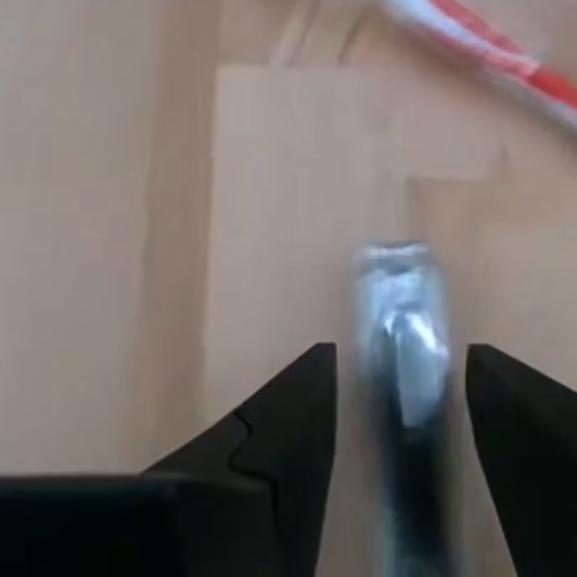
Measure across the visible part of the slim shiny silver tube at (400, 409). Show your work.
Physical size ≈ 1.7 cm
Edge pixels: (365, 411), (447, 408)
Apparent size = sqrt((447 - 365)^2 + (411 - 408)^2) = 82 px
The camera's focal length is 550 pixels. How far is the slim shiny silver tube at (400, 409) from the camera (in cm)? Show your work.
Depth = focal length * physical size / apparent size = 550 * 1.7 / 82 = 11.4 cm
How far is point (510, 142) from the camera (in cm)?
14.4
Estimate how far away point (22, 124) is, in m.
0.13
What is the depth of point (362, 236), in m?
0.13
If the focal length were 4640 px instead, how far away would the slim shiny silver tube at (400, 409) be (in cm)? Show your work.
Depth = focal length * physical size / apparent size = 4640 * 1.7 / 82 = 96.2 cm
